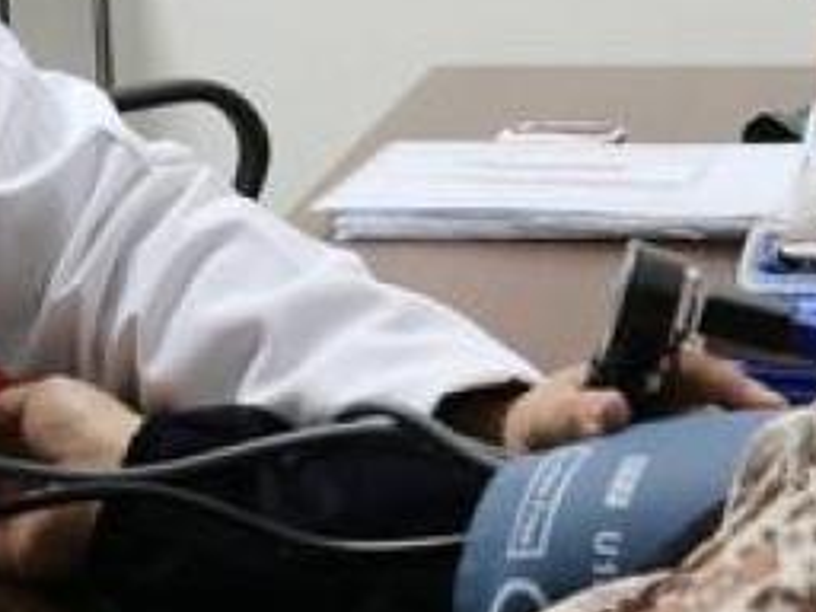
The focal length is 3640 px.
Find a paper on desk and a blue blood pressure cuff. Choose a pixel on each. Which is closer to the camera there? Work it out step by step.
Paper on desk: at (559, 192), depth ≈ 219.6 cm
Blue blood pressure cuff: at (594, 514), depth ≈ 151.4 cm
Depths: 151.4 < 219.6
Closer to the camera: blue blood pressure cuff
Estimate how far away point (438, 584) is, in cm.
155.2
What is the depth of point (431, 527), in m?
1.593
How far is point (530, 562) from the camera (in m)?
1.518
